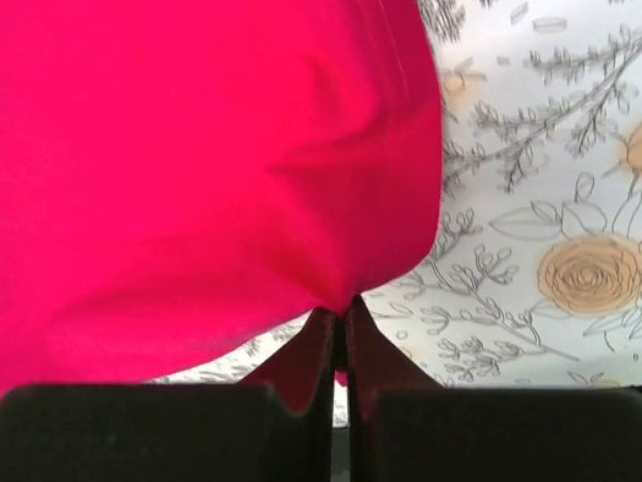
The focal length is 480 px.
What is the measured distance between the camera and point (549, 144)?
159 mm

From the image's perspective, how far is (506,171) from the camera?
169mm

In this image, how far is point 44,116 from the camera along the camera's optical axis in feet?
0.670

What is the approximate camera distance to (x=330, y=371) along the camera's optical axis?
0.282ft

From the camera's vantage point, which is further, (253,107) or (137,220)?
(137,220)

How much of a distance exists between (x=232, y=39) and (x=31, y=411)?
0.513ft

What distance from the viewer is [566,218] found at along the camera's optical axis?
0.563 feet

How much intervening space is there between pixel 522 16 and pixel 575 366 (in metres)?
0.151

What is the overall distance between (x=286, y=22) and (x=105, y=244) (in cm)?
13.7

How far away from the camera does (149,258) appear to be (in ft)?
0.749

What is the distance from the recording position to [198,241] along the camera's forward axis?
215 millimetres

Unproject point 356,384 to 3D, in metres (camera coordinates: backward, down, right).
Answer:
(-0.080, 0.024, 0.006)

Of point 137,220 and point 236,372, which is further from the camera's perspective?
point 236,372

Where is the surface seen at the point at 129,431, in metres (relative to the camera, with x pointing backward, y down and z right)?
(-0.033, 0.013, -0.013)

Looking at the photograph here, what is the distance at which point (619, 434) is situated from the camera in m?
0.031

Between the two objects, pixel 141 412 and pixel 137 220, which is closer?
pixel 141 412

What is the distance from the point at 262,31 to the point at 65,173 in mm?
114

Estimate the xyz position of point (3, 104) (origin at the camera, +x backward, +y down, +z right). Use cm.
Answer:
(-20.7, -5.7, -13.3)

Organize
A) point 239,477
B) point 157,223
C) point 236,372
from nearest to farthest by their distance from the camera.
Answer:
point 239,477 → point 157,223 → point 236,372

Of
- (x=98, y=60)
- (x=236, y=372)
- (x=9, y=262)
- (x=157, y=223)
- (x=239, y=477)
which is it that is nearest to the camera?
(x=239, y=477)

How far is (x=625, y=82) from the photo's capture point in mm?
141

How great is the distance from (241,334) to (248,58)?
136mm

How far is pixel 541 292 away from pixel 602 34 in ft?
0.329
